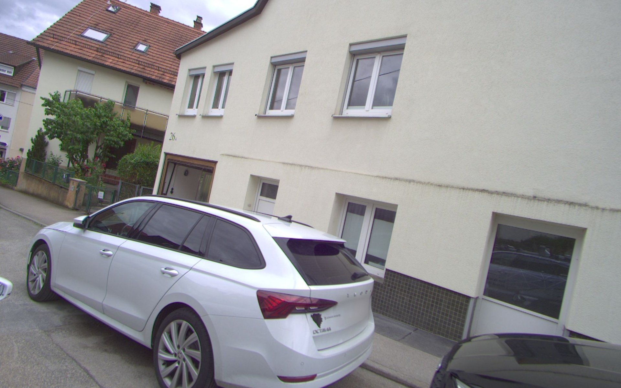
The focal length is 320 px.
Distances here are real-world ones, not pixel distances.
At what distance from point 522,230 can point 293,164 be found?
4.27 meters

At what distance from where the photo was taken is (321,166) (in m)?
6.40

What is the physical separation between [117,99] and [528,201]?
20621 millimetres

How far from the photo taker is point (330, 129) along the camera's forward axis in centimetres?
632

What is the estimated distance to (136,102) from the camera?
18.6 metres

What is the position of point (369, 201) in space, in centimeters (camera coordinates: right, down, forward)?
(107, -3, 592)

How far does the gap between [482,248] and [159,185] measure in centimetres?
953

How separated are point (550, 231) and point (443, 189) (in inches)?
57.7

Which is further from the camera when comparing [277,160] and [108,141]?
[108,141]

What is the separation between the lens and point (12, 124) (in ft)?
113

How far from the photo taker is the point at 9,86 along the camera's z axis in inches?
1319

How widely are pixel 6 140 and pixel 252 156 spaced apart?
41519mm

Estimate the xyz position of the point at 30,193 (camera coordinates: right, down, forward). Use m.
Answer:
(-13.80, -0.45, 15.66)

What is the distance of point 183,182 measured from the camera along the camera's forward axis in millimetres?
10974

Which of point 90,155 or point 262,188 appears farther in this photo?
point 90,155

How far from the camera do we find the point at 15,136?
3453 centimetres

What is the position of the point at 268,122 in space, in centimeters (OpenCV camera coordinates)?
(-101, -180, 744)

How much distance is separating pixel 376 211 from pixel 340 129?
5.51 feet

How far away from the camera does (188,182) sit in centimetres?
1110

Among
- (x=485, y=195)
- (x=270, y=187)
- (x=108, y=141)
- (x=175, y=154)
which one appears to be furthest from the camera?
(x=108, y=141)

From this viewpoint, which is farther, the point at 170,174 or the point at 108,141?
the point at 108,141

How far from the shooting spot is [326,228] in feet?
19.9

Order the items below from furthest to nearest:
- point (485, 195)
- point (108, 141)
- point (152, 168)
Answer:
point (108, 141) → point (152, 168) → point (485, 195)
